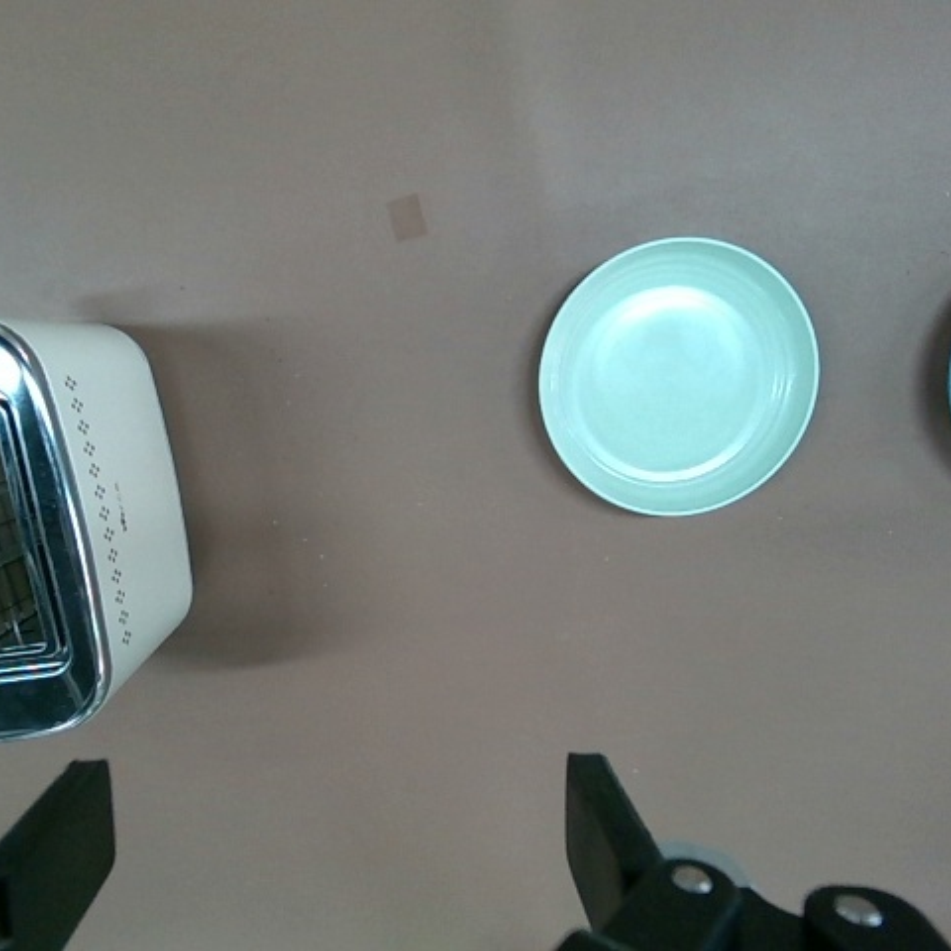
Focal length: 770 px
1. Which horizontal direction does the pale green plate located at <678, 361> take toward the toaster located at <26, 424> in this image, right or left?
left
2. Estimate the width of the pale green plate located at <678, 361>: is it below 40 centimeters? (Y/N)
Y
